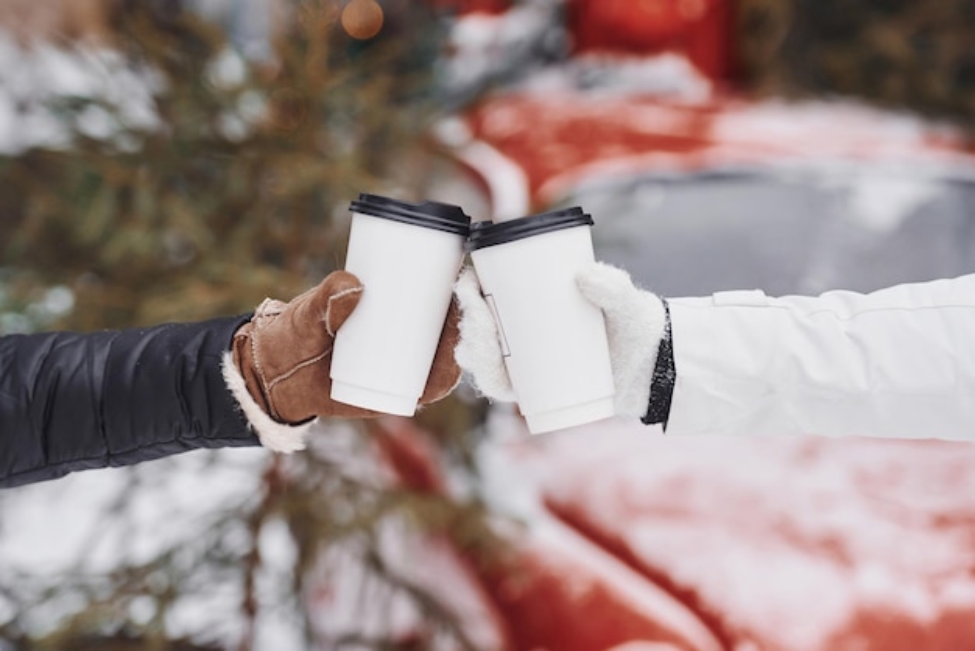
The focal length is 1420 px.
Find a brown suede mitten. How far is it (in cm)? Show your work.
Position in the image: (307, 354)
Edge pixels: (232, 355), (452, 349)
Size in the image = √((452 - 232)² + (355 - 349)²) = 220 px
True size ≈ 16.1 cm
Depth = focal length × true size / size in the image = 1420 × 16.1 / 220 = 103.9 cm
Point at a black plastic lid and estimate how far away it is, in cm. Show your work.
Position in the image: (524, 228)
Edge pixels: (468, 239), (589, 215)
Size in the image = √((589 - 468)² + (239 - 215)²) = 123 px
True size ≈ 8.5 cm
Depth = focal length × true size / size in the image = 1420 × 8.5 / 123 = 98.1 cm
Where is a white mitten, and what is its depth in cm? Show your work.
Position in the image: (620, 330)
Edge pixels: (460, 330), (668, 346)
Size in the image = √((668 - 460)² + (346 - 330)²) = 209 px
True size ≈ 14.8 cm
Depth = focal length × true size / size in the image = 1420 × 14.8 / 209 = 100.6 cm
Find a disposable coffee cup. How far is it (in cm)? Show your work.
Position in the image: (545, 316)
Edge pixels: (522, 217), (573, 425)
Size in the image = √((573 - 522)² + (425 - 217)²) = 214 px
True size ≈ 14.9 cm
Depth = focal length × true size / size in the image = 1420 × 14.9 / 214 = 98.9 cm
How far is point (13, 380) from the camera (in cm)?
107.1
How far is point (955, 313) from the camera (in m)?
1.010
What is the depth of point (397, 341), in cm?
99.4
